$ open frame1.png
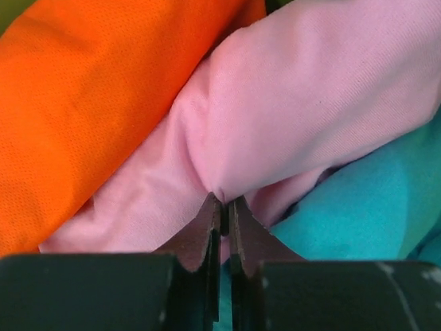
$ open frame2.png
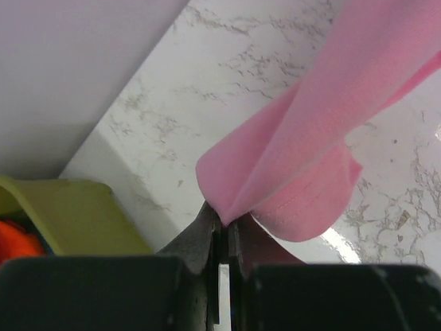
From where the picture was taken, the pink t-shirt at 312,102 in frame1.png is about 114mm away.
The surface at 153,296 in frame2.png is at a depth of 32mm.
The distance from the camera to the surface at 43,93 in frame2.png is 393mm.
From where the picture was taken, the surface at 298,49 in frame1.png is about 113mm away.
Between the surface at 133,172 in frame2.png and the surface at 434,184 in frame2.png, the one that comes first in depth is the surface at 434,184 in frame2.png.
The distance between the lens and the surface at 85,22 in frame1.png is 123mm.
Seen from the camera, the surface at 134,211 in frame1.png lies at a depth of 140mm.
